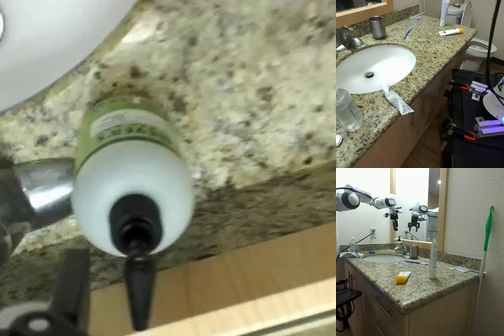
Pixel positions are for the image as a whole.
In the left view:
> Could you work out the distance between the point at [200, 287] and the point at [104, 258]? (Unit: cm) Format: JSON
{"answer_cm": 9.4}
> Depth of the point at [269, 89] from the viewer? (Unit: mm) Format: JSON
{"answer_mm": 414}
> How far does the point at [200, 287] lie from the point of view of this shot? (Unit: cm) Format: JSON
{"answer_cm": 33.7}
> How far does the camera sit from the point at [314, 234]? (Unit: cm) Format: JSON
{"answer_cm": 35.7}
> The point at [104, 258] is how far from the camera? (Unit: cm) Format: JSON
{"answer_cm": 40.5}
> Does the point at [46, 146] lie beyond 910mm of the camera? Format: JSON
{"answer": false}
